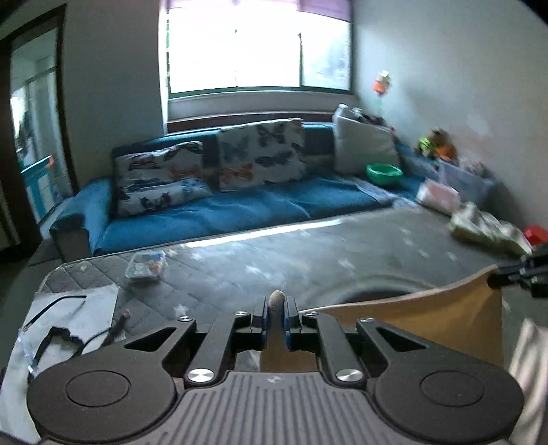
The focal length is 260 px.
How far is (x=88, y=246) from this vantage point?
38.15 inches

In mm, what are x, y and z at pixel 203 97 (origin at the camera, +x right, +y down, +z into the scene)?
(-675, -1341, 2035)

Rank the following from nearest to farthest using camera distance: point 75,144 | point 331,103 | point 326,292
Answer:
point 326,292, point 75,144, point 331,103

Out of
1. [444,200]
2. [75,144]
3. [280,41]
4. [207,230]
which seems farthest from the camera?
[280,41]

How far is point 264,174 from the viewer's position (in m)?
1.657

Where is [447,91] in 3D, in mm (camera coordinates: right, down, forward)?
(1382, -1207, 1433)

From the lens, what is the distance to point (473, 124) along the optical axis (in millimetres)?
1328

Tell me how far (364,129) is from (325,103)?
33.31 inches

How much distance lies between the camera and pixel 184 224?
1.208 metres

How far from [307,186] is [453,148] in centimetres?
126.0

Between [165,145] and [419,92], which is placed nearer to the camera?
[165,145]

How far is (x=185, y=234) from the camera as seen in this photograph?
113.5 cm

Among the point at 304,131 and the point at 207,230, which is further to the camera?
the point at 304,131

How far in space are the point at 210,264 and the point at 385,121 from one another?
2.507 metres

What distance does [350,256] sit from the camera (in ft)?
1.475

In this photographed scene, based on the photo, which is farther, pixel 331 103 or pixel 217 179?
pixel 331 103

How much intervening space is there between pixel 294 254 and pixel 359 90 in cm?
279.3

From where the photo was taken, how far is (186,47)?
1.814m

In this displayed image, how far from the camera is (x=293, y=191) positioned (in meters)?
1.564

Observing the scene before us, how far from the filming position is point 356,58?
2.264 metres

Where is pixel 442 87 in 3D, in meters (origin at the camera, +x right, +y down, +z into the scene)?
(1.360, -1.264, 1.458)

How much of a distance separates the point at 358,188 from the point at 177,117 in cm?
170.7

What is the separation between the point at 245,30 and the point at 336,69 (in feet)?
3.672
